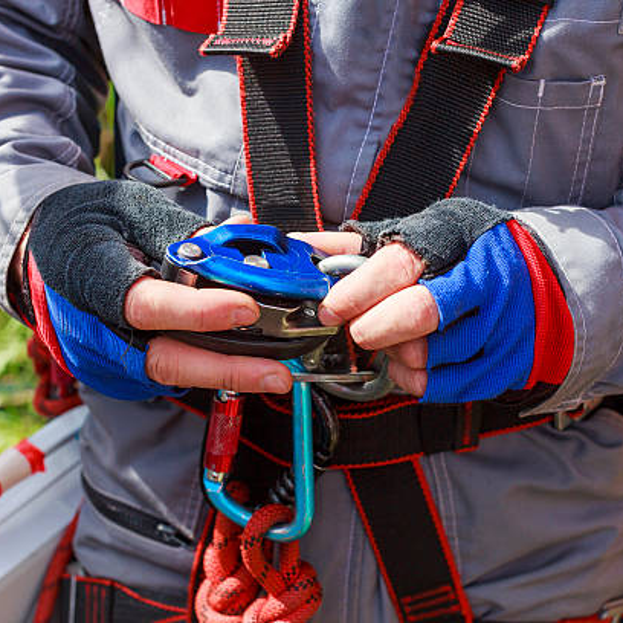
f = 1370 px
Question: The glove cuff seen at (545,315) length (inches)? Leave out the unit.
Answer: 3.6

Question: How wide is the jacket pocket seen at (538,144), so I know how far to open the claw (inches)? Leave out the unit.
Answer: 3.8

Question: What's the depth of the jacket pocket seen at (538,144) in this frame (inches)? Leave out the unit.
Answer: 31.5

